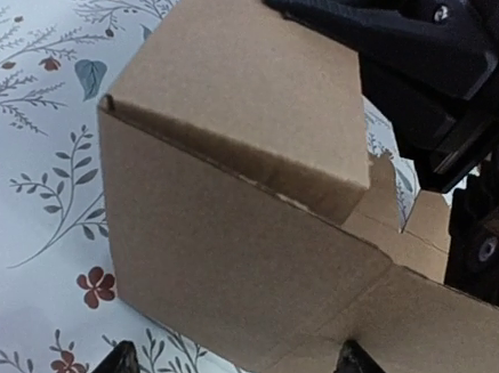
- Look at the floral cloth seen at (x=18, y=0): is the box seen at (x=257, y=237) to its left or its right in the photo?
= right
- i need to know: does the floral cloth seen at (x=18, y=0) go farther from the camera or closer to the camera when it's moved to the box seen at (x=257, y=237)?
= closer
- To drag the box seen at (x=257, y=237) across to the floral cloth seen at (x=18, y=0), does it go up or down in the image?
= up
